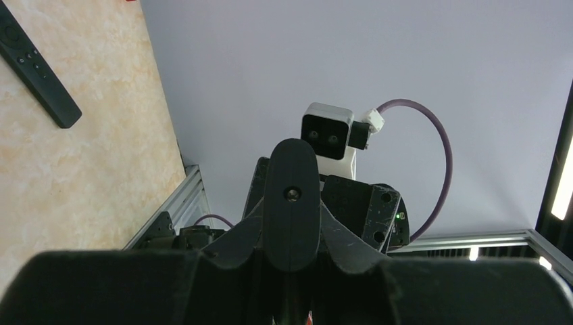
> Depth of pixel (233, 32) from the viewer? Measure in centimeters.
Depth: 66.5 cm.
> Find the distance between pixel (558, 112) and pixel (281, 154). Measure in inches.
~35.4 in
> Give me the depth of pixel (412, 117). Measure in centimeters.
Roughly 72.2 cm.
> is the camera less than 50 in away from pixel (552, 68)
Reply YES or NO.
YES
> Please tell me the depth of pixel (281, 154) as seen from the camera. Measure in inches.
Approximately 3.5 in.
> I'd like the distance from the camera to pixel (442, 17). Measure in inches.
I'd say 24.8 in.
